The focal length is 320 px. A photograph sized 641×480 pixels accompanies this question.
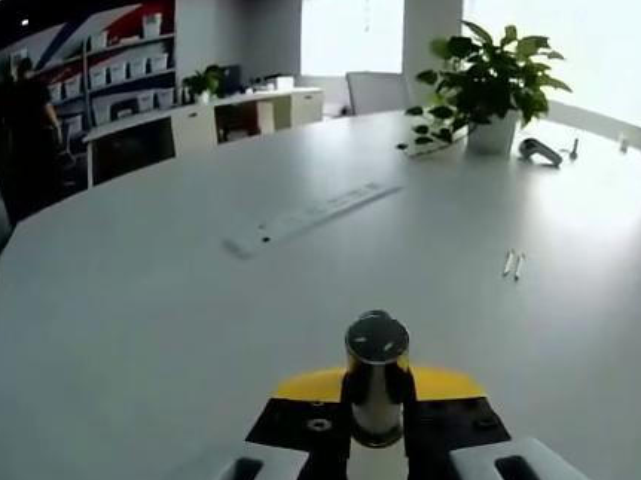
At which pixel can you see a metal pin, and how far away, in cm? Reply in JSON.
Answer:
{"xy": [519, 266], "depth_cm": 30.2}

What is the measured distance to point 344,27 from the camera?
302.8 centimetres

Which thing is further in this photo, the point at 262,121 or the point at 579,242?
the point at 262,121

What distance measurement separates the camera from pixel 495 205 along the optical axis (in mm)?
440

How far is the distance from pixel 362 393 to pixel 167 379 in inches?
7.64

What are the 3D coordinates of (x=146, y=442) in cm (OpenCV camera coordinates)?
(-13.0, 14.1, 16.4)

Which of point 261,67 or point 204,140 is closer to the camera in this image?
point 204,140

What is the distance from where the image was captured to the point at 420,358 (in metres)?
0.221

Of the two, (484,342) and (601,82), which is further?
(601,82)

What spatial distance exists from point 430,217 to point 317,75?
150.17 inches

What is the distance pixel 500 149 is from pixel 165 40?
507.0 centimetres

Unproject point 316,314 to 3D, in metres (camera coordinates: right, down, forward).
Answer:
(-0.005, 0.066, 0.275)

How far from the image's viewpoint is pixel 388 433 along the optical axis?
108mm

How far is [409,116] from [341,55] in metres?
2.601

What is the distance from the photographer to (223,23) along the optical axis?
13.491 ft

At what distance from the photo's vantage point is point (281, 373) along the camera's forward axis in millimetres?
221

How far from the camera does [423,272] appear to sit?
314mm

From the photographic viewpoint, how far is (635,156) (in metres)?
0.866
